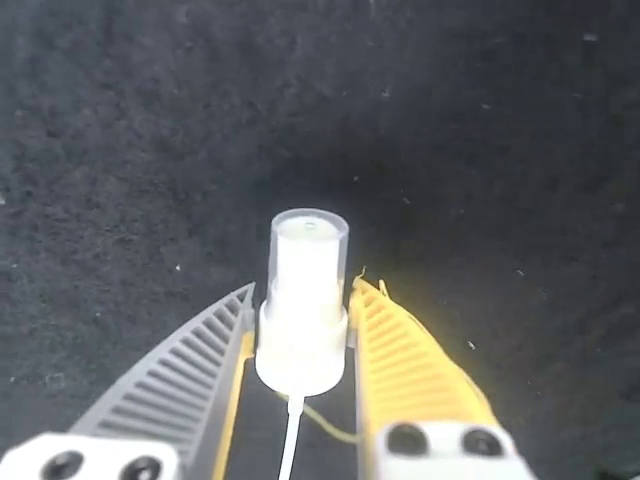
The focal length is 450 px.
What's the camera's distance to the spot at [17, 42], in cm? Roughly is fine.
9 cm
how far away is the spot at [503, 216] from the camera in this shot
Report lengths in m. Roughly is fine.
0.13 m
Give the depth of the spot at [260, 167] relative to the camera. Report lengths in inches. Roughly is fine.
4 in
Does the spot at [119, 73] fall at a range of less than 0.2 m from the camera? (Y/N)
Y
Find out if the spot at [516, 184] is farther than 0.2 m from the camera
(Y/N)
N
